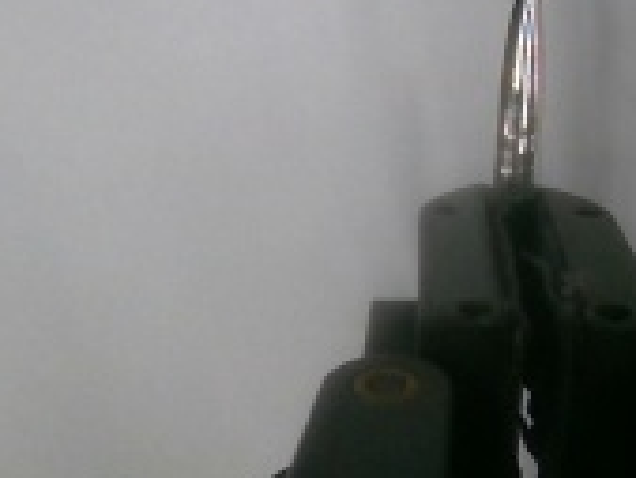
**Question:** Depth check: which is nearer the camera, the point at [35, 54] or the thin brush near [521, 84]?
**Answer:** The thin brush near [521, 84]

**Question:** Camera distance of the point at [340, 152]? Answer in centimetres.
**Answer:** Roughly 13.5 centimetres

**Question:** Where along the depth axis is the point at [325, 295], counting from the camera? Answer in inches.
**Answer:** Roughly 5.5 inches

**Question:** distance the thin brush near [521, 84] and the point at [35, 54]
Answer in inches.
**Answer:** Roughly 3.1 inches

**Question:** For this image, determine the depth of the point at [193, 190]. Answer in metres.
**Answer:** Roughly 0.139 metres

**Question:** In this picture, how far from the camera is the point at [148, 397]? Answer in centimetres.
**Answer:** Roughly 14.6 centimetres

